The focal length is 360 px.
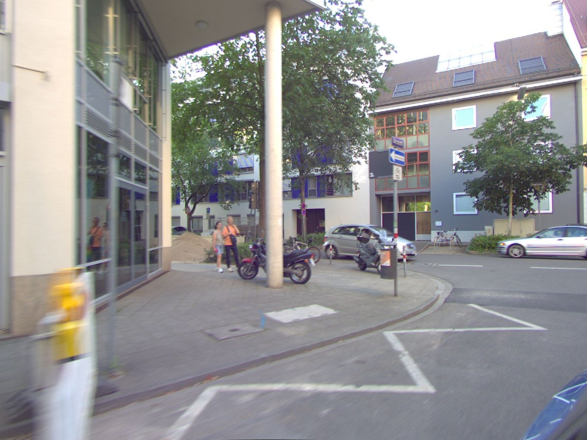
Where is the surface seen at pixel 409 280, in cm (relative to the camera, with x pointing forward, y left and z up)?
(1026, -317, -159)

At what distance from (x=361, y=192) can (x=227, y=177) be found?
11.4 meters

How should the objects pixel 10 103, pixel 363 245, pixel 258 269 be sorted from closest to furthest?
pixel 10 103 → pixel 258 269 → pixel 363 245

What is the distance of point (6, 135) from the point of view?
477 centimetres

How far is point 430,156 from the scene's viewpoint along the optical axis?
89.2ft

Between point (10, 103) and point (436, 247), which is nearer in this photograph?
point (10, 103)

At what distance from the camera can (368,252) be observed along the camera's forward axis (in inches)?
495

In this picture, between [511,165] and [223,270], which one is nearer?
[223,270]

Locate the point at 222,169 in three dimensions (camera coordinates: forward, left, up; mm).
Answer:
(32483, 6429, 4402)

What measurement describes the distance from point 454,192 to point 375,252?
54.6 feet

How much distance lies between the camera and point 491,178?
20.2m

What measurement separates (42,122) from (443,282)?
949 centimetres

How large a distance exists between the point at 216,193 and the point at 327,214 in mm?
12109

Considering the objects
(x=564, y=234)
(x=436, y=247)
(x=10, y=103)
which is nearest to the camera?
(x=10, y=103)

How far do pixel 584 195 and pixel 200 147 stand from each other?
24.5m

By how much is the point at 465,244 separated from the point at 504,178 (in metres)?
4.70

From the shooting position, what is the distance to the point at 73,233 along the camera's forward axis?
523 cm

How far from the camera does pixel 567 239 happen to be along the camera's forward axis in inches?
621

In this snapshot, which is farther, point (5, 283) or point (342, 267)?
point (342, 267)

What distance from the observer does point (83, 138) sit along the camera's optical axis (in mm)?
5879

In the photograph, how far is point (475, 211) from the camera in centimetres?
2581

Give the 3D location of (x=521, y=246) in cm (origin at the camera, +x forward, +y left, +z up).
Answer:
(1652, -992, -109)

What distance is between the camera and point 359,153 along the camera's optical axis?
24.7 m
